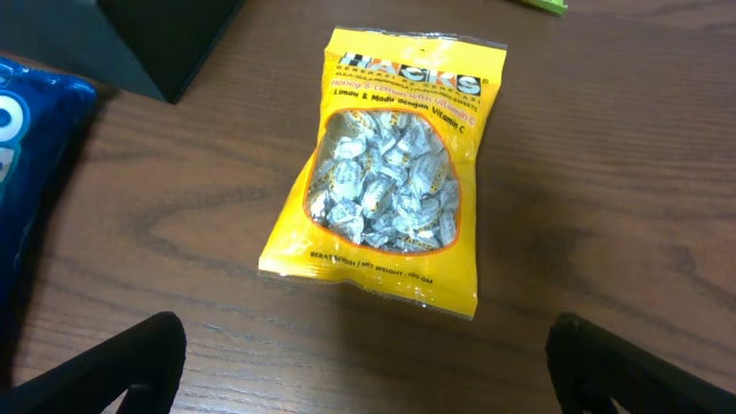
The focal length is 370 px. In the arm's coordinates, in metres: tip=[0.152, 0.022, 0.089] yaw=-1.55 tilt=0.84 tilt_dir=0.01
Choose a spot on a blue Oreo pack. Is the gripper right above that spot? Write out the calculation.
Blue Oreo pack: at (47, 99)
Spot straight below the gripper: (360, 355)
Gap right in the picture ~ -0.176 m
Gap up in the picture ~ 0.128 m
Picture right, in the arm's axes = (cos(yaw), sin(yaw)) = (cos(-1.55), sin(-1.55)) = (0.021, -1.000)
Picture up, in the arm's axes = (-sin(yaw), cos(yaw)) = (1.000, 0.021)
Move = gap right * picture right + gap up * picture up = -0.176 * (0.021, -1.000) + 0.128 * (1.000, 0.021) = (0.124, 0.179) m
Target = tip + move = (0.152, 0.022) + (0.124, 0.179) = (0.276, 0.201) m
Distance to move = sqrt(0.124**2 + 0.179**2) = 0.218 m
Lined up (within 0.02 m)? 0.218 >= 0.02, so no
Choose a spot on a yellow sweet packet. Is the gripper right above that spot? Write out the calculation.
Yellow sweet packet: at (374, 229)
Spot straight below the gripper: (360, 355)
Gap right in the picture ~ 0.005 m
Gap up in the picture ~ 0.058 m
Picture right, in the arm's axes = (cos(yaw), sin(yaw)) = (cos(-1.55), sin(-1.55)) = (0.021, -1.000)
Picture up, in the arm's axes = (-sin(yaw), cos(yaw)) = (1.000, 0.021)
Move = gap right * picture right + gap up * picture up = 0.005 * (0.021, -1.000) + 0.058 * (1.000, 0.021) = (0.058, -0.004) m
Target = tip + move = (0.152, 0.022) + (0.058, -0.004) = (0.210, 0.018) m
Distance to move = sqrt(0.058**2 + (-0.004)**2) = 0.058 m
Lined up (within 0.02 m)? 0.058 >= 0.02, so no
